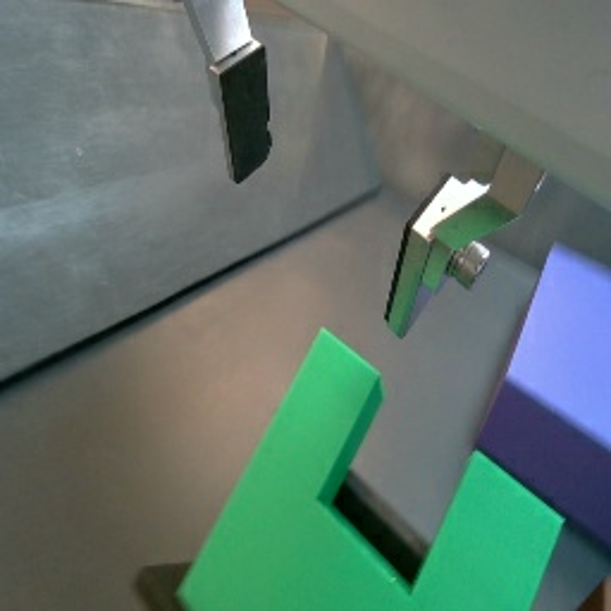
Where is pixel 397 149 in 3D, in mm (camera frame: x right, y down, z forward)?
(145, -173, 548)

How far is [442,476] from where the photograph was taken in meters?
0.25

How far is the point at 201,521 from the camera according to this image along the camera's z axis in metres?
0.20

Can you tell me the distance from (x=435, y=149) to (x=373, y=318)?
268mm

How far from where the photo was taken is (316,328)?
0.33 m

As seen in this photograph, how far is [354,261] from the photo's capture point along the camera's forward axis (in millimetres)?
419

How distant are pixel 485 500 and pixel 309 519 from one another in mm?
63

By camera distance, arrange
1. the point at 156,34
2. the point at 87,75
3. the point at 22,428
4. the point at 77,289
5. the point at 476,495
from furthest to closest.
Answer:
the point at 156,34
the point at 87,75
the point at 77,289
the point at 22,428
the point at 476,495

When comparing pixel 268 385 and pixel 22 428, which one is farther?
pixel 268 385

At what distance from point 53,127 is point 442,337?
35.0 centimetres

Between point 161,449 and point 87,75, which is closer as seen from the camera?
point 161,449

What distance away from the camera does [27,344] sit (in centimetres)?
23.5

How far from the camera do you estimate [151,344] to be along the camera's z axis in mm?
277

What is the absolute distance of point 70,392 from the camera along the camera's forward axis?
0.774 ft

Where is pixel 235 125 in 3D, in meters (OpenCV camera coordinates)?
(-0.026, -0.054, 0.149)

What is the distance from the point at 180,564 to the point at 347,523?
0.249 ft

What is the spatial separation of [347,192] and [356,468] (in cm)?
33.6

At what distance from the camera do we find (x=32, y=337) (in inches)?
9.36

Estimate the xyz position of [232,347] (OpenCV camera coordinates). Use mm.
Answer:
(-52, 25, 291)

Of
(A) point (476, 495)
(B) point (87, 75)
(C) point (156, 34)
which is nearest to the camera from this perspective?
(A) point (476, 495)

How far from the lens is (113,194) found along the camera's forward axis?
29.3 centimetres

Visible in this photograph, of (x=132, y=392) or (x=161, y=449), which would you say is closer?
(x=161, y=449)

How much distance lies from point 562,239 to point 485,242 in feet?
0.28
